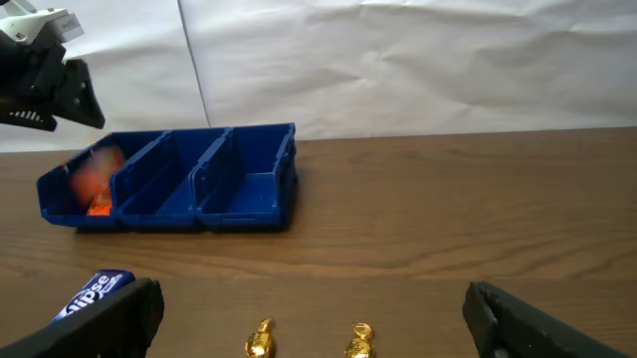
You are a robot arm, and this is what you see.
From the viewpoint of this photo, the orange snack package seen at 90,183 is forty-five centimetres away.
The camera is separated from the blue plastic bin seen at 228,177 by forty-five centimetres.
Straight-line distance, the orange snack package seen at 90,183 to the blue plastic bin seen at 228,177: twenty centimetres.
